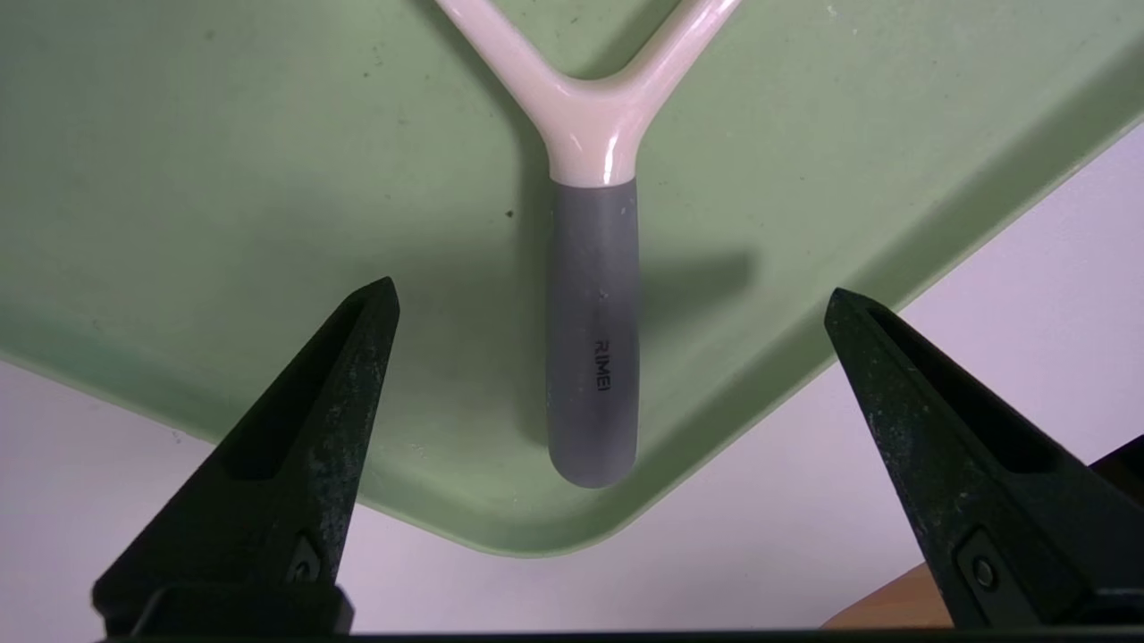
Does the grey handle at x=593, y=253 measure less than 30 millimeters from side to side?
Yes
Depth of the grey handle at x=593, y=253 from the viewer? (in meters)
0.113
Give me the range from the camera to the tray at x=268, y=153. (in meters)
0.114
